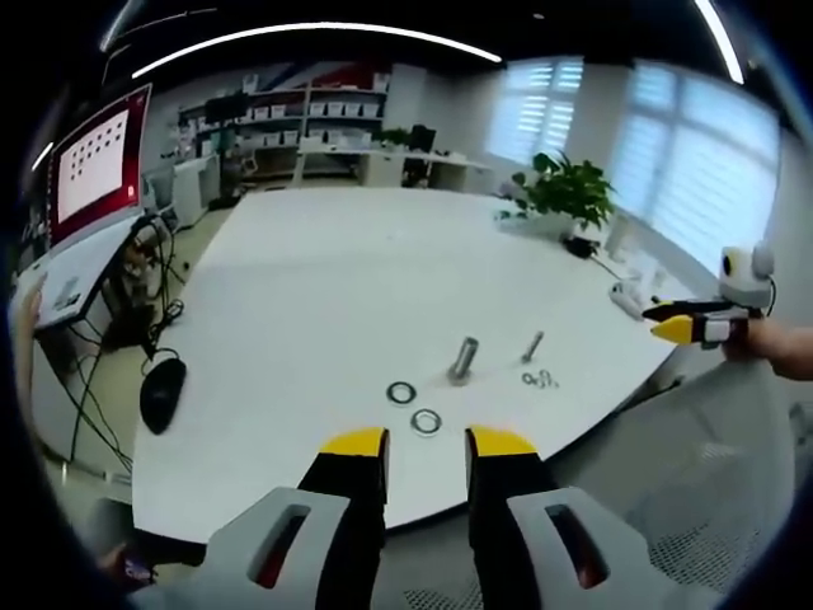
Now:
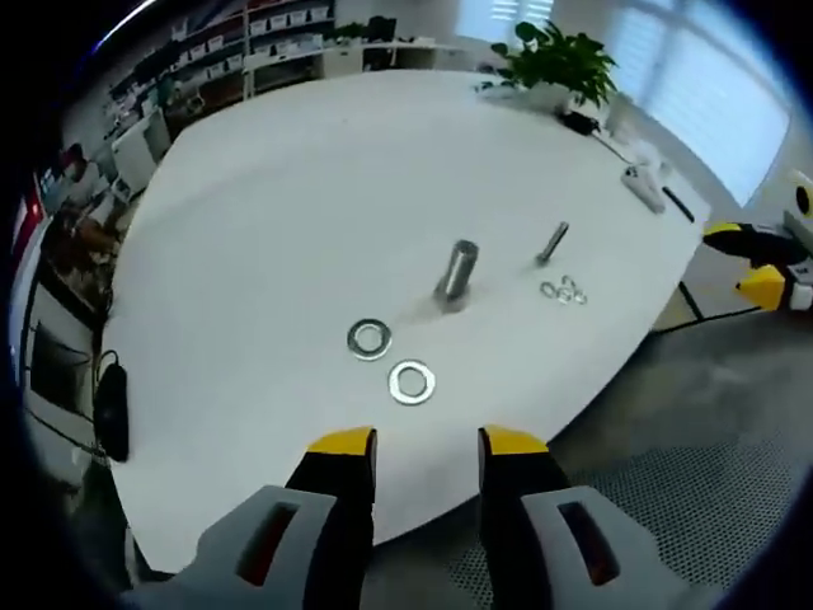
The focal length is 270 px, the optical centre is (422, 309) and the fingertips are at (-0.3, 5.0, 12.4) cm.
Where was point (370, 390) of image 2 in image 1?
[398, 425]
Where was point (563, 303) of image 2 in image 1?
[539, 388]
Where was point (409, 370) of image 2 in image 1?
[426, 416]
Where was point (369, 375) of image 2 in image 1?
[398, 416]
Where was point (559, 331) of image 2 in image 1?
[533, 405]
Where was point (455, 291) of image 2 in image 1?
[462, 372]
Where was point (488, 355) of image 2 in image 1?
[480, 414]
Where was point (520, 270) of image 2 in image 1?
[509, 363]
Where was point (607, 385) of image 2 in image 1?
[570, 445]
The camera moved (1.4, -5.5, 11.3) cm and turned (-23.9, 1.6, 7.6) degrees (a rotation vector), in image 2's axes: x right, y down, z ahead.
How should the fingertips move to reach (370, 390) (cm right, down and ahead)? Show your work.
In image 1: (398, 425)
Lens distortion: too large to triangulate
Estimated depth ≈ 19.6 cm
Right of the camera ≈ -4.0 cm
Down from the camera ≈ 6.2 cm
From the fingertips = (right, down, depth) - fingertips = (-4.0, 6.2, 19.6) - (-0.3, 5.0, 12.4) = (-3.7, 1.2, 7.2) cm
Between the fingers? no
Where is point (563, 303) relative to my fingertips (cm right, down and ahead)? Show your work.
In image 1: (539, 388)
Lens distortion: too large to triangulate
Estimated depth ≈ 25.8 cm
Right of the camera ≈ 14.9 cm
Down from the camera ≈ -0.7 cm
From the fingertips = (right, down, depth) - fingertips = (14.9, -0.7, 25.8) - (-0.3, 5.0, 12.4) = (15.2, -5.7, 13.4) cm
Between the fingers? no
